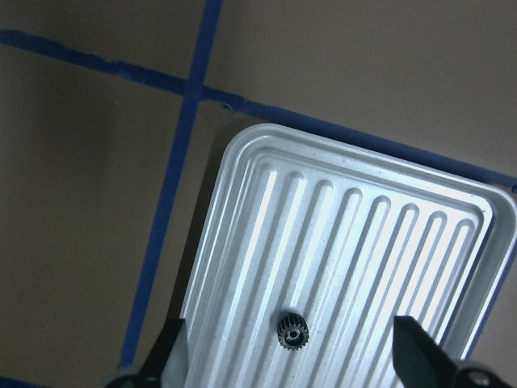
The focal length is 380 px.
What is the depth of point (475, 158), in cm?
24.6
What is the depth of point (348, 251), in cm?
25.6
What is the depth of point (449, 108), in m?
0.24
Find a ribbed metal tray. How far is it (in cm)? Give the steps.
Location: (345, 236)
Edge pixels: (199, 246), (481, 325)
Size in the image = √((481 − 199)² + (325 − 246)²) = 293 px
Physical size ≈ 20.3 cm
Distance from the camera = focal length × physical size ÷ size in the image = 380 × 20.3 ÷ 293 = 26.3 cm
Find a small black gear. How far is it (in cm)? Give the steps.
Location: (293, 331)
Edge pixels: (284, 316), (300, 348)
Size in the image = √((300 − 284)² + (348 − 316)²) = 36 px
Physical size ≈ 2.3 cm
Distance from the camera = focal length × physical size ÷ size in the image = 380 × 2.3 ÷ 36 = 24.3 cm
